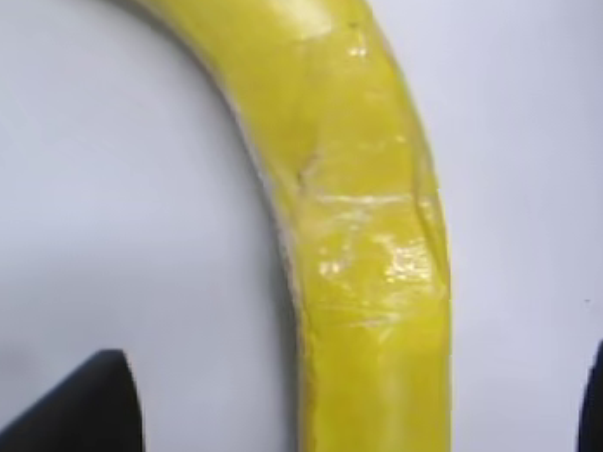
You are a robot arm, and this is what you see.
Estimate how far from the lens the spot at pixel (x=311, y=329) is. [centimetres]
around 15.6 centimetres

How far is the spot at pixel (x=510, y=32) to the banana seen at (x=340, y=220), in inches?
around 2.4 inches

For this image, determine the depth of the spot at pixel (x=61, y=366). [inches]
around 7.2 inches

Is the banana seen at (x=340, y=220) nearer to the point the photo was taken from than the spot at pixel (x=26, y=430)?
no

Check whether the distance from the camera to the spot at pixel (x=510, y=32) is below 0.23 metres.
yes

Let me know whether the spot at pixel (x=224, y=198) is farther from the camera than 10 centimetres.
yes

